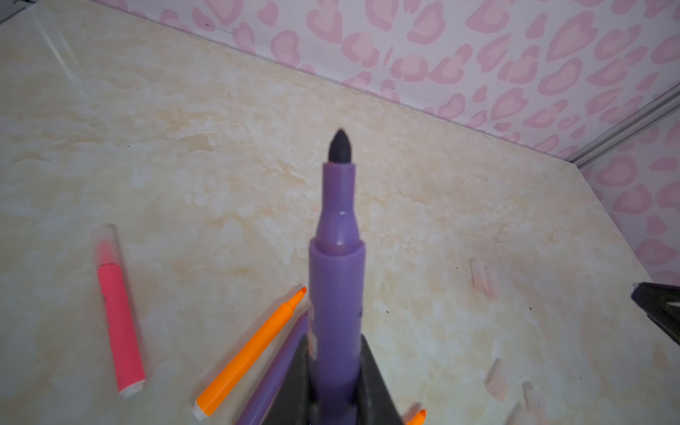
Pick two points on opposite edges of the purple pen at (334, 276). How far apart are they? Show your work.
Physical size ≈ 1.4 cm
Edges: (309, 276), (363, 277)
Size in the image = √((363 − 309)² + (277 − 276)²) = 54 px
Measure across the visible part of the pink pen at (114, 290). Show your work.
Physical size ≈ 14.2 cm
Edges: (103, 225), (133, 394)
Size in the image = √((133 − 103)² + (394 − 225)²) = 172 px
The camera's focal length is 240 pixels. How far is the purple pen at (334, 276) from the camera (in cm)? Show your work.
Distance from the camera = focal length × physical size / size in the image = 240 × 1.4 / 54 = 6.2 cm
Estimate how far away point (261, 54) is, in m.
0.46
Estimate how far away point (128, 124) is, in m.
0.29
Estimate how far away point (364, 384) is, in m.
0.06
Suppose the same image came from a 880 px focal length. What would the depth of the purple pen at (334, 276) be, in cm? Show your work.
Distance from the camera = focal length × physical size / size in the image = 880 × 1.4 / 54 = 22.8 cm
